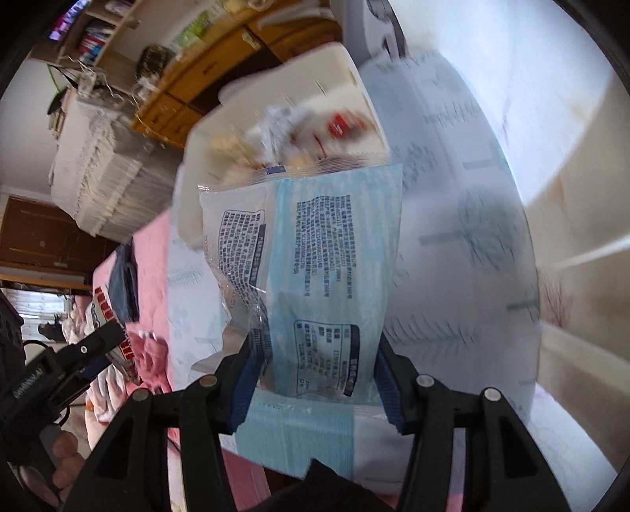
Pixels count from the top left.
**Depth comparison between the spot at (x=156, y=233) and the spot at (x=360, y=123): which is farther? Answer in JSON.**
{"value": "spot at (x=156, y=233)"}

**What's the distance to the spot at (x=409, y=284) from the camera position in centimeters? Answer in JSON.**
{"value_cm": 24.3}

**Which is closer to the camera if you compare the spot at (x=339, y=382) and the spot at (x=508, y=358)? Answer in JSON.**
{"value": "spot at (x=339, y=382)"}

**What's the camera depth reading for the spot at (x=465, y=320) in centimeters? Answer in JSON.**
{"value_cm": 21.0}

